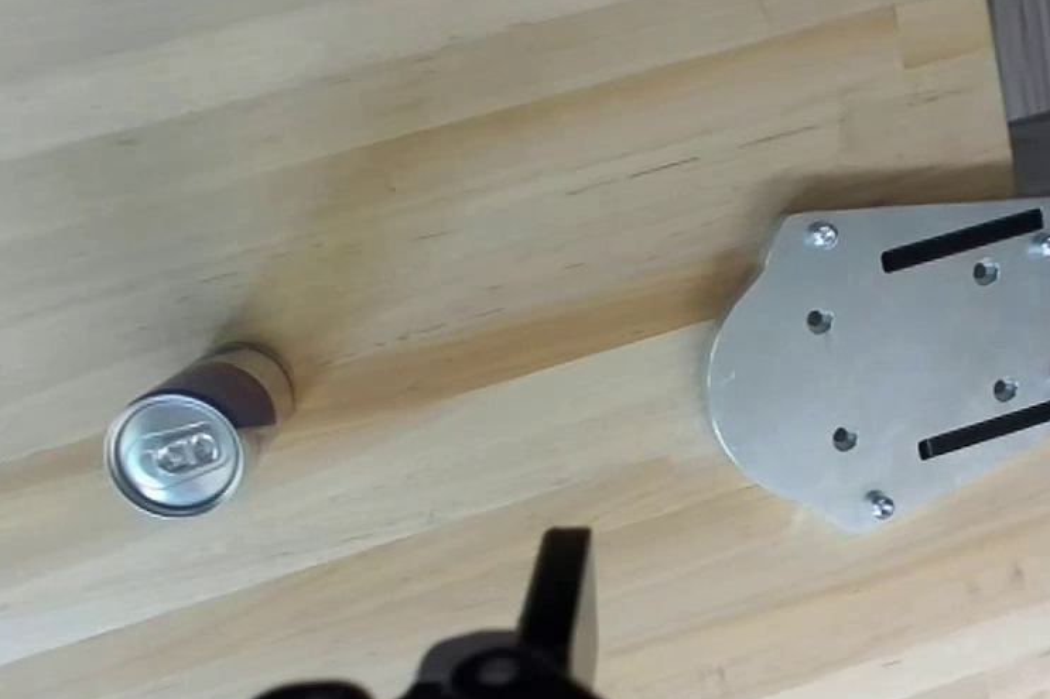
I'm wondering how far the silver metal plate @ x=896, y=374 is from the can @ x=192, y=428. Approximately 35.9 cm.
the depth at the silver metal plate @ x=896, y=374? Approximately 58.0 cm.
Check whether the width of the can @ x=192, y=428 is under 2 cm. no
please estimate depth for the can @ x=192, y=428 About 40.9 cm.
